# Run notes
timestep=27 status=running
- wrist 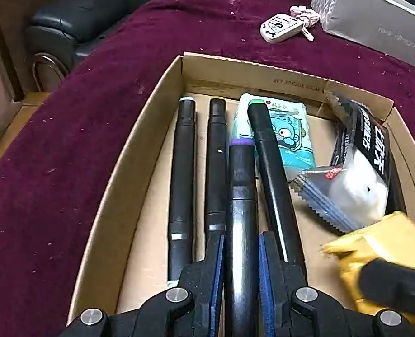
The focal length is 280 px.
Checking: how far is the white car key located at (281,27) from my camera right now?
335 mm.
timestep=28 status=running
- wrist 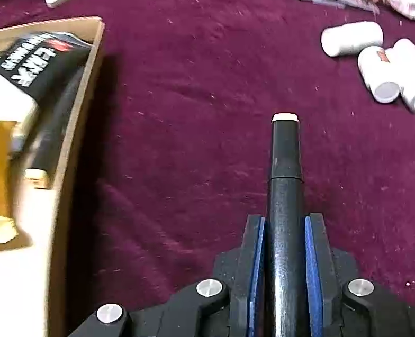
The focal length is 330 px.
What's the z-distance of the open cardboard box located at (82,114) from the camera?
206 mm.
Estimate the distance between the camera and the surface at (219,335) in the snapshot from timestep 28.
70 mm.
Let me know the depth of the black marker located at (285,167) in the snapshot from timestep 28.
128 mm.
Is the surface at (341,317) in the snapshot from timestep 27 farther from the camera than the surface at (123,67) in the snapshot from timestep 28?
No.
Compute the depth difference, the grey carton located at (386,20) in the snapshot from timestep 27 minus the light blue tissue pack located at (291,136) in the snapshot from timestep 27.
152 mm.
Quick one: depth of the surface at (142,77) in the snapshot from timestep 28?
276 mm.
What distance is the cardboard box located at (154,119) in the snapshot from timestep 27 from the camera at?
176 mm.
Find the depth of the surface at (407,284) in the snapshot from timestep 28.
161 mm.
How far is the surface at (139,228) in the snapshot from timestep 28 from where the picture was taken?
184 mm.
